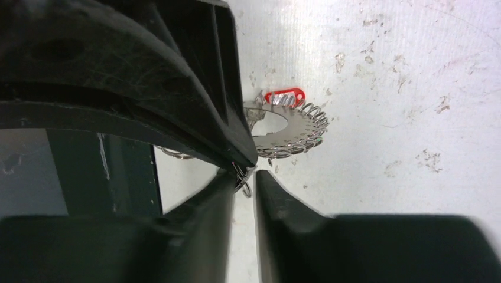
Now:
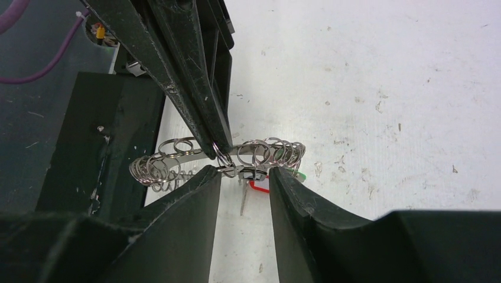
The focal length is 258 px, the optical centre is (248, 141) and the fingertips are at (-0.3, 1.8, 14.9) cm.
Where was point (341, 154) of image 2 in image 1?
[371, 40]
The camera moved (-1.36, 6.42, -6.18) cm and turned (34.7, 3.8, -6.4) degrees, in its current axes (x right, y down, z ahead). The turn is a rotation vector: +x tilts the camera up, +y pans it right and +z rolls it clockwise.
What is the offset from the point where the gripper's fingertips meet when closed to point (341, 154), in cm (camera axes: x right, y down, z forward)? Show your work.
Same point in image 1: (371, 40)
Lens distortion: small
With the camera's turn undone = (371, 40) rotated by (-34.7, -3.8, 6.4) degrees = (348, 215)
Parallax in y = 215 − 154 = 61 px
Pixels from centre = 215 − 141 = 74 px
Depth = (focal length × move down − pixels from centre × move ahead) / parallax = (258 × 6.42 − 74 × (-6.18)) / 61 = (1656.36 − (-457.32)) / 61 = 2113.68 / 61 = 34.7 cm
Right of the camera ≈ 12.6 cm
Down from the camera ≈ 1.9 cm
Offset = (right, down, depth) − fingertips = (12.6, 1.9, 34.7) − (-0.3, 1.8, 14.9) = (12.9, 0.1, 19.8) cm
Between the fingers? no
